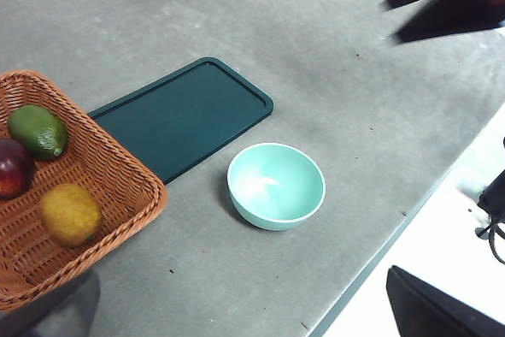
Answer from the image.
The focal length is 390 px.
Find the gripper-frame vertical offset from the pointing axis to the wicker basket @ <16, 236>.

131 millimeters down.

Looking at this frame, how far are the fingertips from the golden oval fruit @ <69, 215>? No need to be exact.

332 millimeters.

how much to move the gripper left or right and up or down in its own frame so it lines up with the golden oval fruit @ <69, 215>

181 millimeters to the left, 98 millimeters down.

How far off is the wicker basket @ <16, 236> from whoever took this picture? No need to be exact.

427 millimeters.

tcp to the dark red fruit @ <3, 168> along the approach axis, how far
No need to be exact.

292 millimeters.

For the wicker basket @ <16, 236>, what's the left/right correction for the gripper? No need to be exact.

250 millimeters to the left.

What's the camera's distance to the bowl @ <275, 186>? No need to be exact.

521 millimeters.

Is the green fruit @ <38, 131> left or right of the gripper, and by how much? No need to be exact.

240 millimeters to the left.

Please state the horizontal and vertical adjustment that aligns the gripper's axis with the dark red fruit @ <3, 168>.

259 millimeters to the left, 58 millimeters down.

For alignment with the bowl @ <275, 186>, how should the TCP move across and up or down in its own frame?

40 millimeters to the right, 113 millimeters down.

